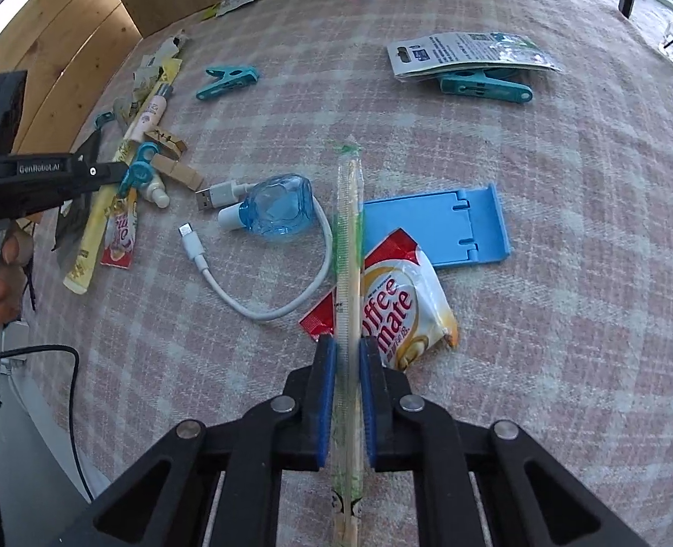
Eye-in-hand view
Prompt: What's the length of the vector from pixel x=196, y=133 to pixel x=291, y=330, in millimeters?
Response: I get 169 mm.

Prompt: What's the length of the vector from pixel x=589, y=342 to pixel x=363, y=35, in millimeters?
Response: I get 243 mm.

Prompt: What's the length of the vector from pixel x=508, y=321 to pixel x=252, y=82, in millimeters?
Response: I get 231 mm.

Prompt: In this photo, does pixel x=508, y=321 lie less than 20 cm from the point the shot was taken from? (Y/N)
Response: Y.

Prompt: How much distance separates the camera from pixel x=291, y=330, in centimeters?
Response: 15 cm.

